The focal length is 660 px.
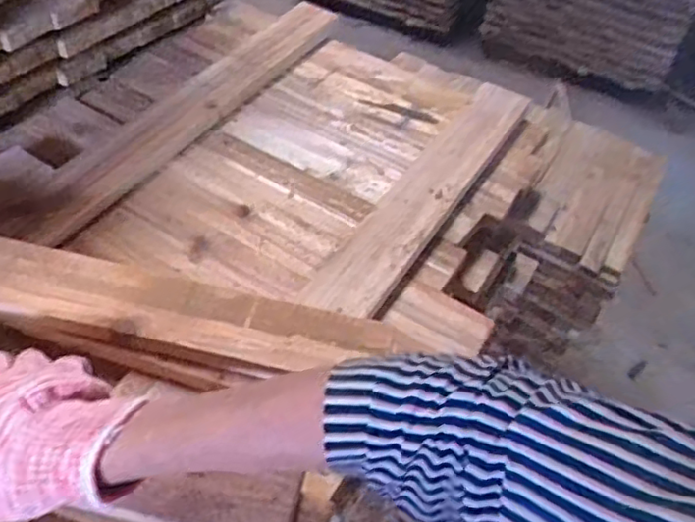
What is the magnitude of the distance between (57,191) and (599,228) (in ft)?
4.549

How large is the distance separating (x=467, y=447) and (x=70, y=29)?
2.219ft

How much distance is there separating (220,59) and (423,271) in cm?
42.0

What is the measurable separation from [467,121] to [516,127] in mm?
62

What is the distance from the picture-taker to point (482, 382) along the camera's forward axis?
1.136ft

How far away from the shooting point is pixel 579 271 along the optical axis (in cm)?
145.1

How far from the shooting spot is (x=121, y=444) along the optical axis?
364 mm

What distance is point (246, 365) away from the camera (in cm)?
48.8

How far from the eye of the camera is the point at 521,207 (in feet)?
2.495

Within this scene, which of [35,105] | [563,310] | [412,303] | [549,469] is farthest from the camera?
[563,310]

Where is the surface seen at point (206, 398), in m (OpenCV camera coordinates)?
(-0.079, 0.078, 0.375)

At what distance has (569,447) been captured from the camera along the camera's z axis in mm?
292

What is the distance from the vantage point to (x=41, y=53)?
745 millimetres

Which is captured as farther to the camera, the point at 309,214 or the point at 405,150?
the point at 405,150

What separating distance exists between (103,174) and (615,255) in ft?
4.576

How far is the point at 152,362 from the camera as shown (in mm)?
501

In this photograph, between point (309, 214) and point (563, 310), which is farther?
point (563, 310)

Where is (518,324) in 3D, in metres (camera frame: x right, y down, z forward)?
(0.428, 0.158, 1.659)

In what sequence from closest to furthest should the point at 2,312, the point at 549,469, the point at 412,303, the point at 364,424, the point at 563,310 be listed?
1. the point at 549,469
2. the point at 364,424
3. the point at 2,312
4. the point at 412,303
5. the point at 563,310

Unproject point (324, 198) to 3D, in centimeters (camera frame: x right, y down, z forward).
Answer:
(-2.4, -6.6, 70.1)

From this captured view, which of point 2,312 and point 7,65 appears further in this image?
point 7,65

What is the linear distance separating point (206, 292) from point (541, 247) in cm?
110.5

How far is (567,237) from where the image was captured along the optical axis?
1799 millimetres
